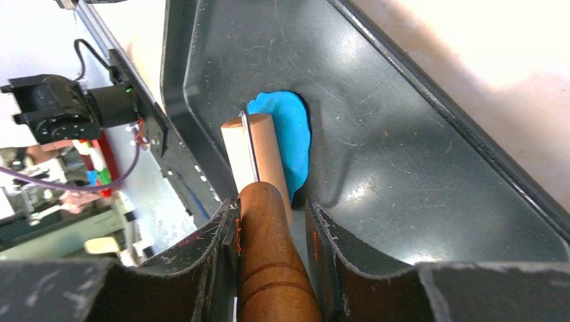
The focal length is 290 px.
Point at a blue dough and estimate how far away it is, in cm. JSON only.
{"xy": [279, 103], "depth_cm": 22.7}
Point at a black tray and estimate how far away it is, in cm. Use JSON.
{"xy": [416, 181], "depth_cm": 16.8}
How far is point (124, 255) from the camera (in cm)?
101.4
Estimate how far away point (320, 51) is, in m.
0.186
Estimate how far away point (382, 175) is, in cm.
18.3
